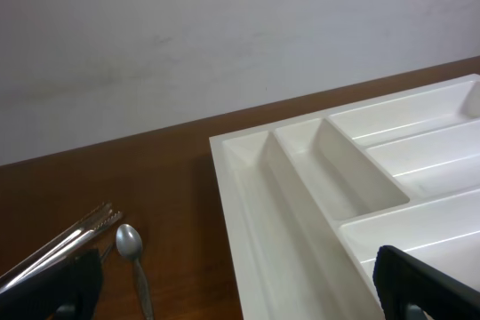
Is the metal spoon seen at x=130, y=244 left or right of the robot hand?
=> Left
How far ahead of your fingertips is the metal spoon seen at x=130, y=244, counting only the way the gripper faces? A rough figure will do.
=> 0.18m
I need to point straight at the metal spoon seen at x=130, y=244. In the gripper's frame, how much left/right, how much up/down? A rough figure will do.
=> Left by 0.12m, down by 0.15m
